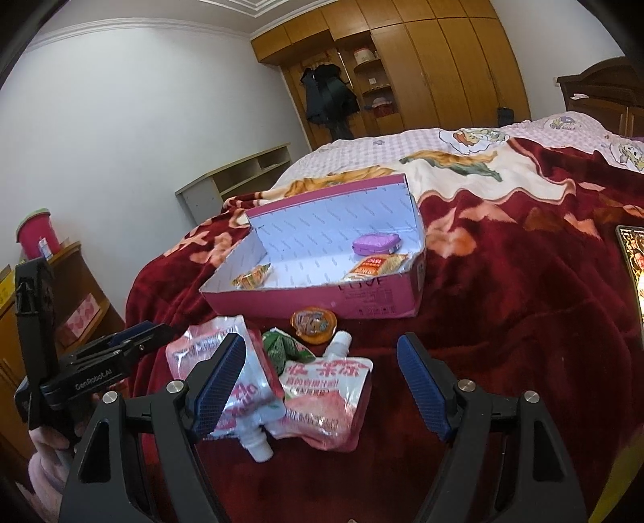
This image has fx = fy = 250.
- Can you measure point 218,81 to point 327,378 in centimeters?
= 277.9
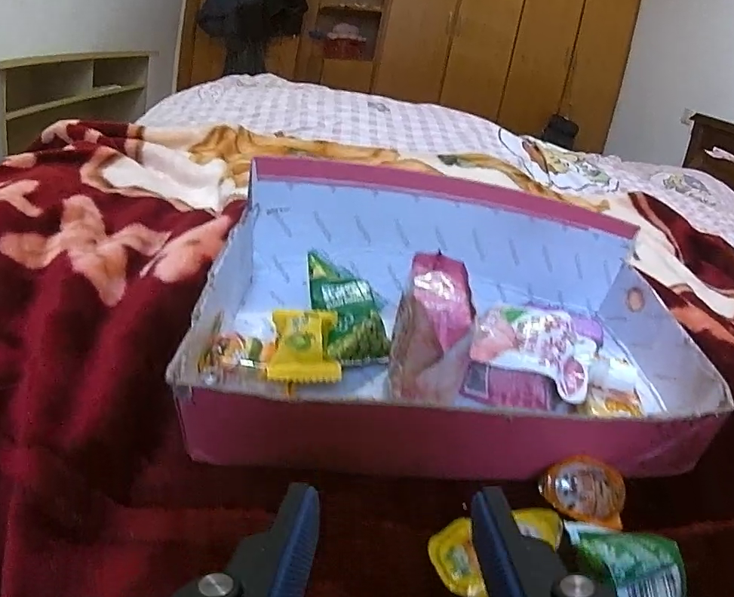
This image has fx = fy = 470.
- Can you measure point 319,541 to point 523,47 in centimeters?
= 309.6
